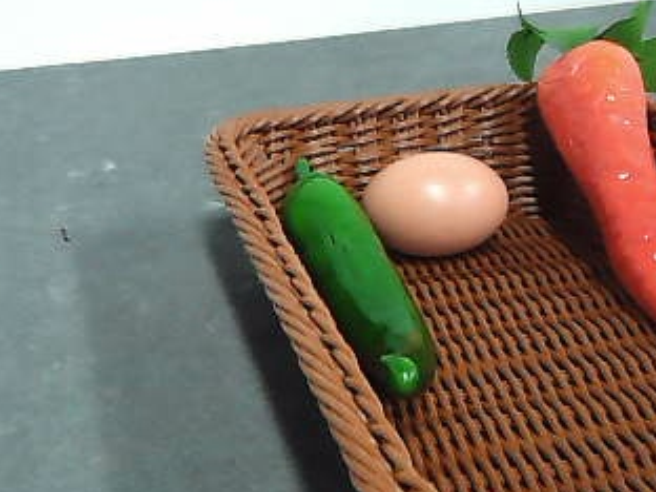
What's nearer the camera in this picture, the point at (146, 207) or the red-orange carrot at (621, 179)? the red-orange carrot at (621, 179)
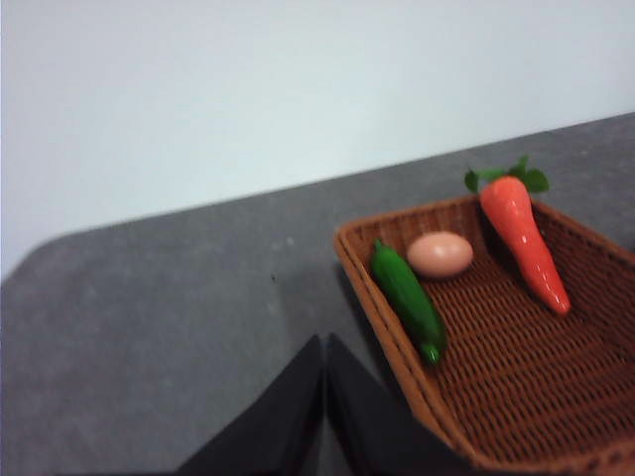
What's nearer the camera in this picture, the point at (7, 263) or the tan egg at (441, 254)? the tan egg at (441, 254)
